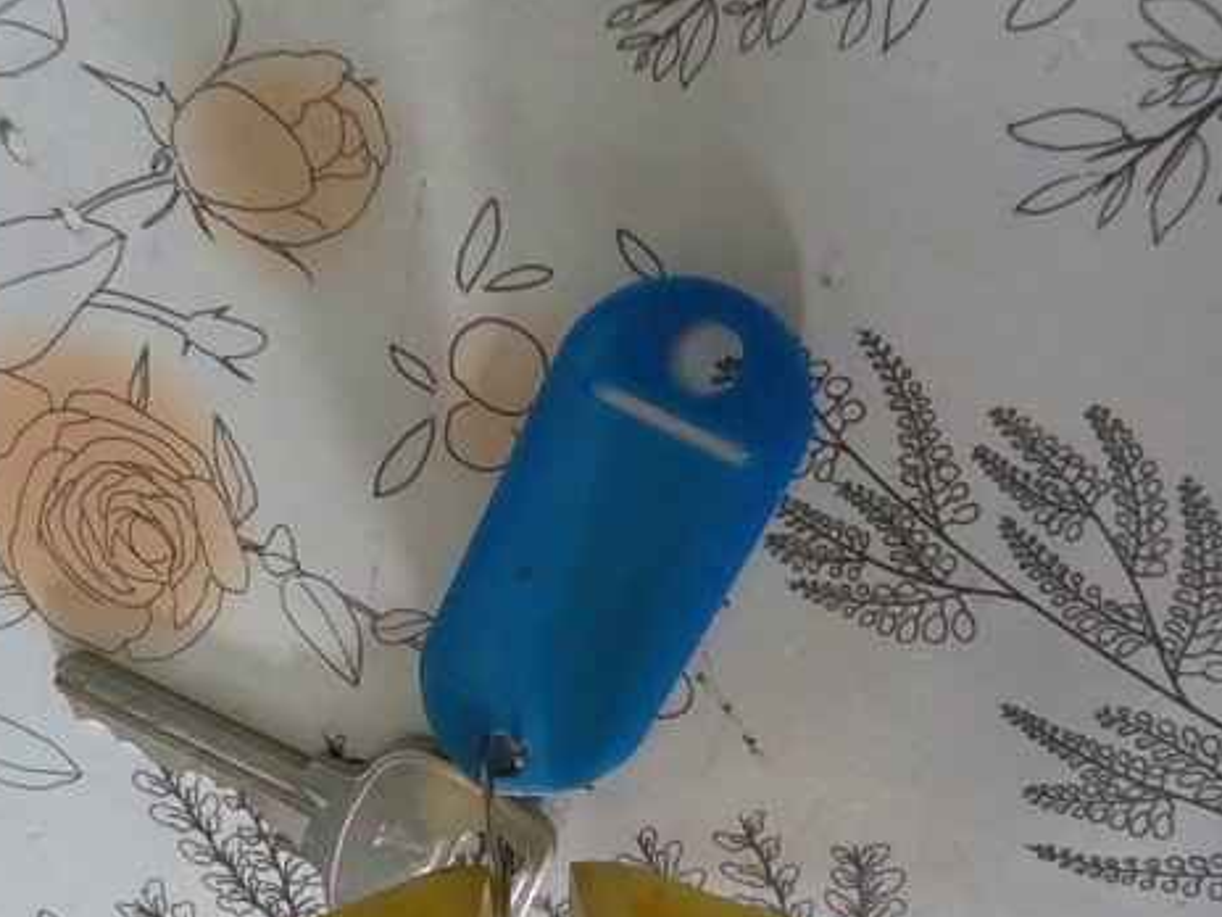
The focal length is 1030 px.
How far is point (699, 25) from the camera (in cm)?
7.8
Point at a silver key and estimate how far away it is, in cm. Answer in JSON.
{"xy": [396, 820], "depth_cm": 10.1}
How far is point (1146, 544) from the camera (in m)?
0.082
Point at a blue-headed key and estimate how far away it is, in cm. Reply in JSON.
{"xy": [643, 483], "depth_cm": 8.4}
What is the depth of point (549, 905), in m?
0.102
